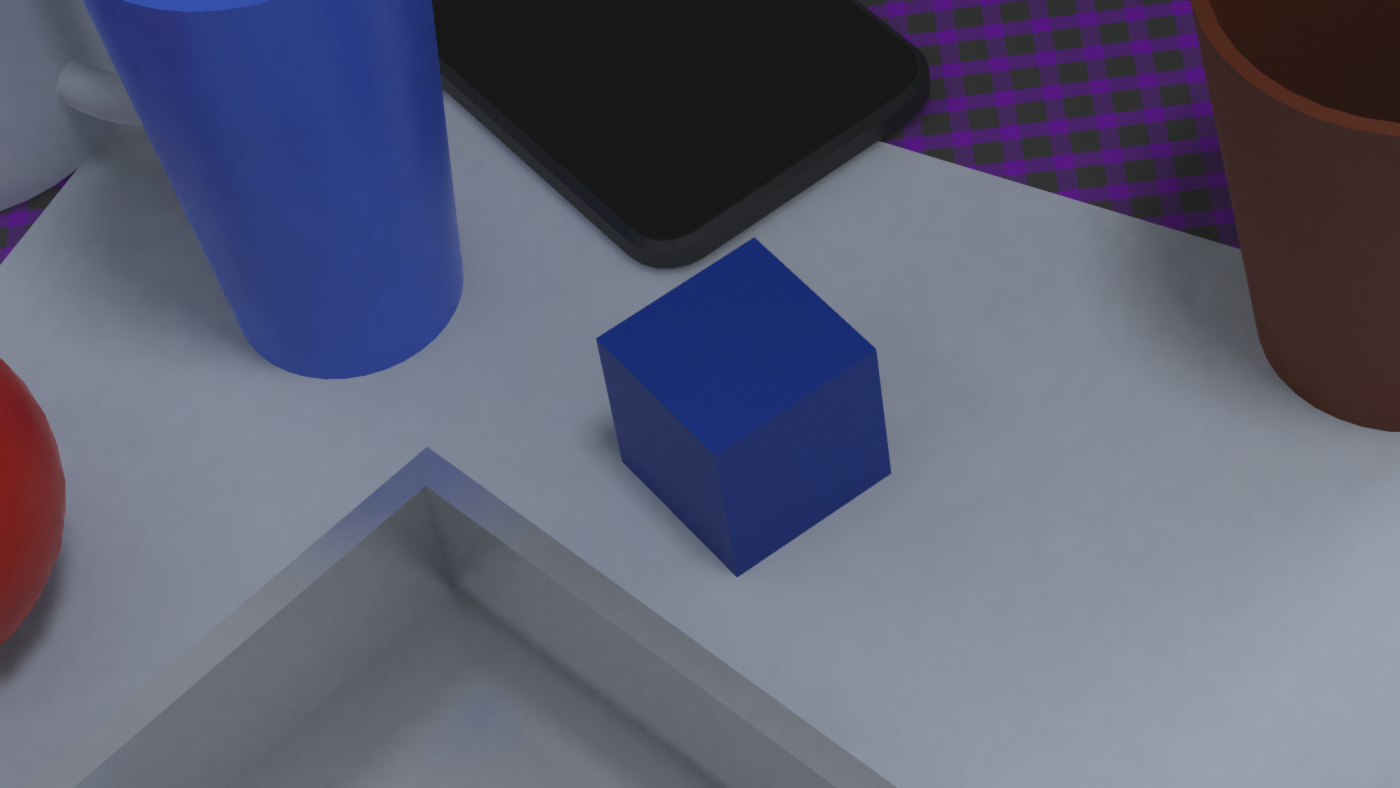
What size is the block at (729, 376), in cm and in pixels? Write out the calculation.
Real size ≈ 5.1 cm
Edges: (671, 290), (825, 517)
Apparent size = √((825 - 671)² + (517 - 290)²) = 274 px
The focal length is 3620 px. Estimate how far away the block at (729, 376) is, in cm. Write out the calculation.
Depth = focal length × real size / apparent size = 3620 × 5.1 / 274 = 67.4 cm
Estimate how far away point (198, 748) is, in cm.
63.5
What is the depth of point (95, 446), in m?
0.705
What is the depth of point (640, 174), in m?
0.723
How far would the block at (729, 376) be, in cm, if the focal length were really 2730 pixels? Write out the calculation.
Depth = focal length × real size / apparent size = 2730 × 5.1 / 274 = 50.8 cm
